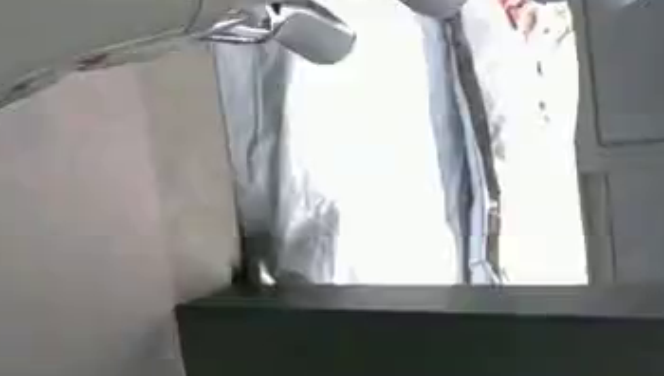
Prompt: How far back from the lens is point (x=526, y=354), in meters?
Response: about 0.25 meters

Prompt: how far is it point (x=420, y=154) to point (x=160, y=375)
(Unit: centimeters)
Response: about 17 centimeters

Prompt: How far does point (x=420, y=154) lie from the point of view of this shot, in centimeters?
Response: about 43 centimeters

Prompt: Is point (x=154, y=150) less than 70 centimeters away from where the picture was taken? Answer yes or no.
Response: yes

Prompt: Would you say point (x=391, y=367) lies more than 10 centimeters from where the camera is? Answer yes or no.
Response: yes

